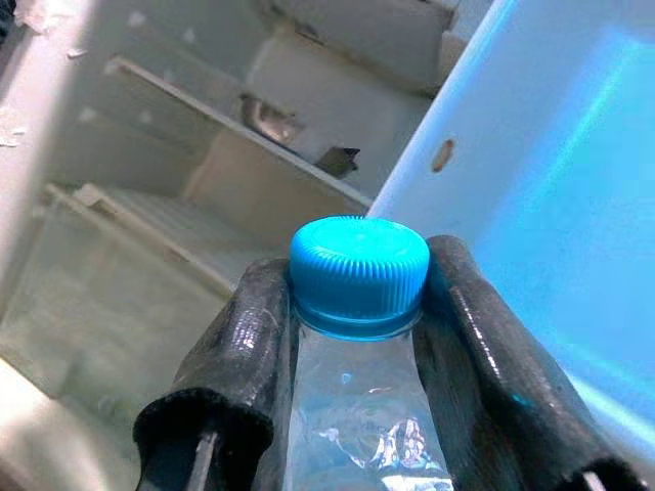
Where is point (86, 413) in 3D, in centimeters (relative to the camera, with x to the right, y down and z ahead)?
(-28.2, 20.8, 48.8)

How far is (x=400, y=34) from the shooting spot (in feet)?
1.664

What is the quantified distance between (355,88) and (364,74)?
0.088 ft

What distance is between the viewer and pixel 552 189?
193mm

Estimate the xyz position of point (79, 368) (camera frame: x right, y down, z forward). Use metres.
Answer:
(-0.291, 0.154, 0.489)

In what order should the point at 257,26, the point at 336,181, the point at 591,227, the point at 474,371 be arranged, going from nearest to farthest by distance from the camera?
the point at 474,371 < the point at 591,227 < the point at 336,181 < the point at 257,26

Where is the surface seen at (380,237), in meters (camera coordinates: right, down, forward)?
(0.012, -0.001, 0.084)

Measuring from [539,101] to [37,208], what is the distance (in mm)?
542

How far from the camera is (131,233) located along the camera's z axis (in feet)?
1.533

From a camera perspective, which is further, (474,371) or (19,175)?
(19,175)

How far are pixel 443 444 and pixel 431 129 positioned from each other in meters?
0.121

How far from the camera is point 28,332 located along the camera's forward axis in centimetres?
50.3

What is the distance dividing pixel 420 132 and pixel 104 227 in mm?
428

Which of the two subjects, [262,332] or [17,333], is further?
[17,333]

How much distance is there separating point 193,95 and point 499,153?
0.459m

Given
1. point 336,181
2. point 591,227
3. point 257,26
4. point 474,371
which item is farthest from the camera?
point 257,26

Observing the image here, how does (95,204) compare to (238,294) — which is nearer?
(238,294)

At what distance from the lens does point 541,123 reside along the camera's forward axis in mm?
190

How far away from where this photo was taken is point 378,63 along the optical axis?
0.568 meters

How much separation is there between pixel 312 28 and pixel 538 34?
0.518 metres

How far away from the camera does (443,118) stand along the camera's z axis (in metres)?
0.161

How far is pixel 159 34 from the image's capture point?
0.519 meters

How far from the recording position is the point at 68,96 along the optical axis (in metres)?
0.463
